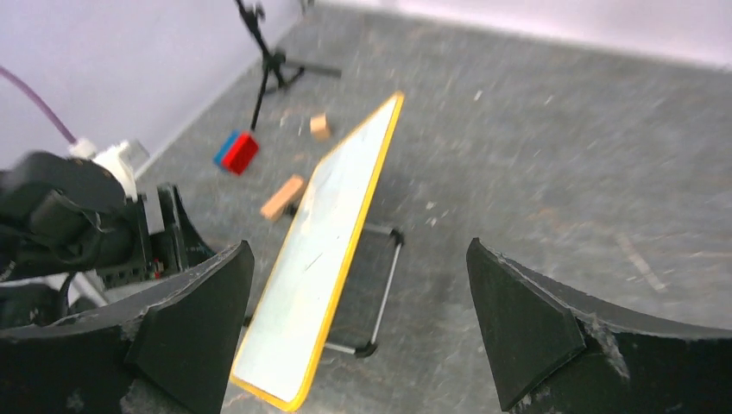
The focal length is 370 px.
> Which is at less depth: pixel (275, 131) or pixel (189, 103)?
pixel (275, 131)
> Find the distance between pixel (379, 316) and the camera. [inches] Just the number.
16.6
> distance from pixel (189, 103) to pixel (275, 131)? [inches] Just the number.
9.4
> Find the distance between pixel (488, 52) and the camera. [inches] Just the number.
23.7
